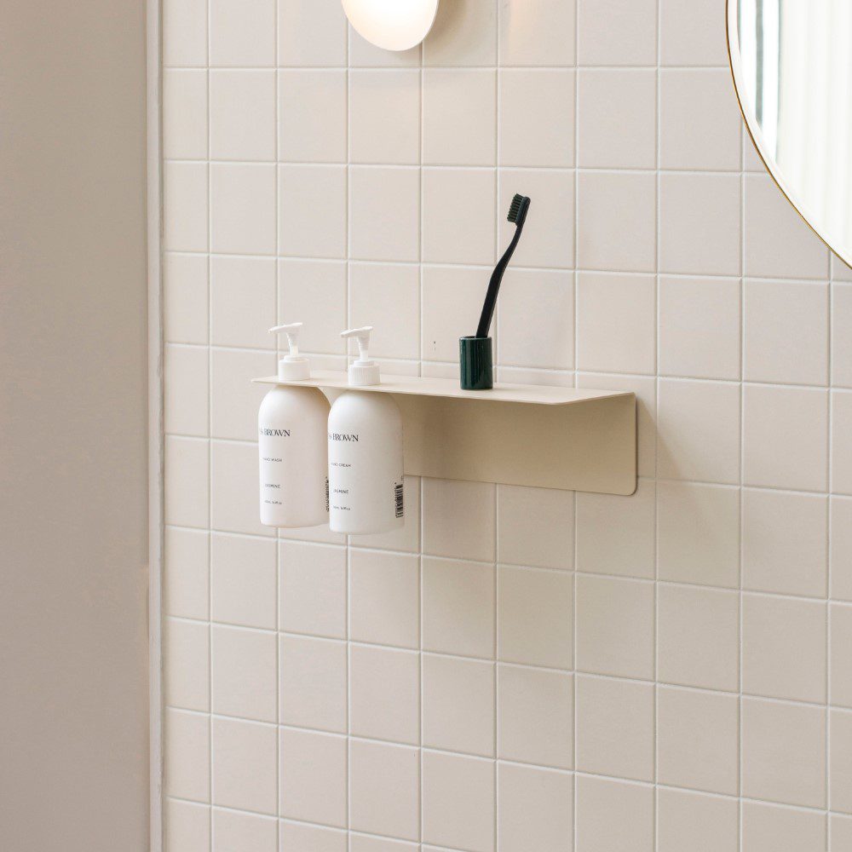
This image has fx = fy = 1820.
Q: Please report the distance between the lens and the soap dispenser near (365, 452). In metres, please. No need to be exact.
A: About 1.8 metres.
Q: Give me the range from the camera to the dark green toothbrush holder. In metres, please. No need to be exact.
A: About 1.8 metres.
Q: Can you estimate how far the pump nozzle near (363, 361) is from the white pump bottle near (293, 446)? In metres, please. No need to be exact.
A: It comes to 0.1 metres.
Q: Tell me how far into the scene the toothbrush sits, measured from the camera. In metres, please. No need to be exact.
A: 1.8 metres from the camera.
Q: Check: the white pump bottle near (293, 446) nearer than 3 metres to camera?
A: yes
